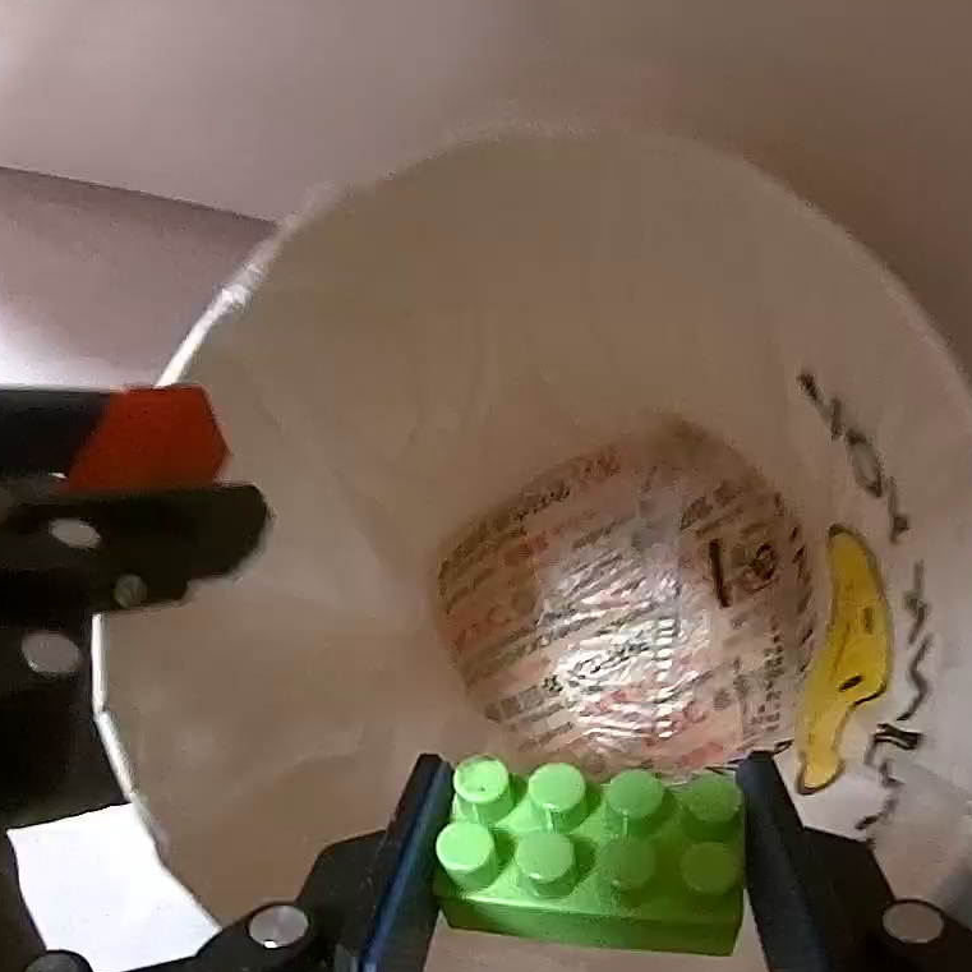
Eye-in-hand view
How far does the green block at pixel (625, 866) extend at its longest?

about 1.6 inches

